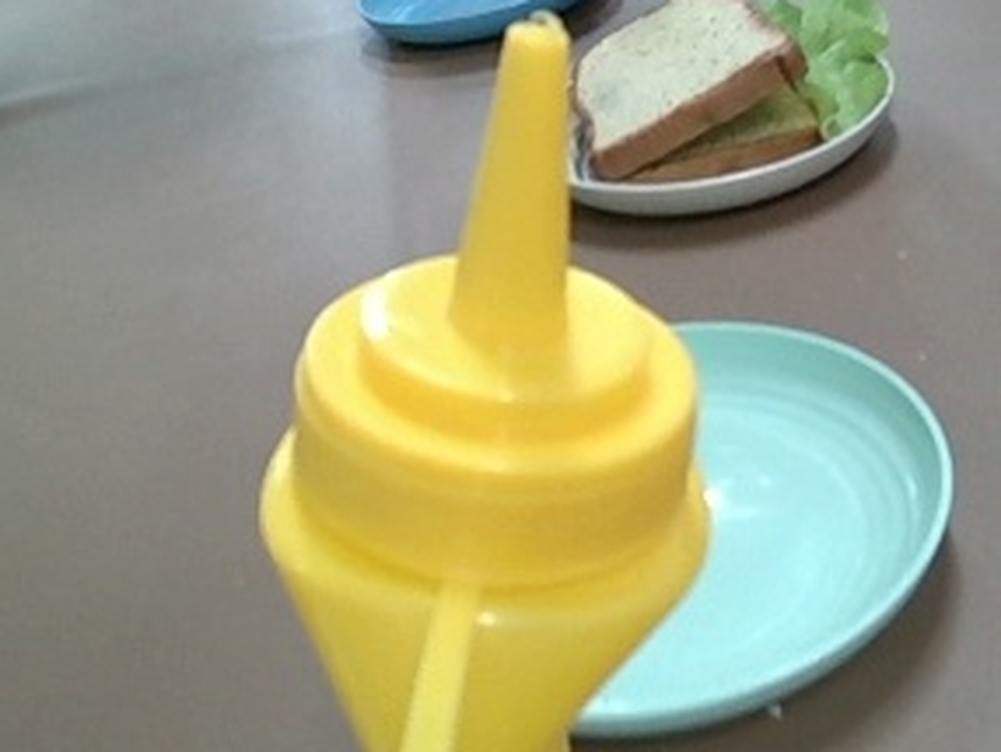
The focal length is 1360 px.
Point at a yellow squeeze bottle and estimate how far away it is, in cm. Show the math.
Location: (488, 512)
Edges: (294, 596), (698, 561)
Size in pixels = sqrt((698 - 294)^2 + (596 - 561)^2) = 406 px
Real size: about 4.0 cm
Distance = focal length * real size / size in pixels = 1360 * 4.0 / 406 = 13.4 cm
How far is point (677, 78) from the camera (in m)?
0.69
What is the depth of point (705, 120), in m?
0.67
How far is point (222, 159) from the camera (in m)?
0.88
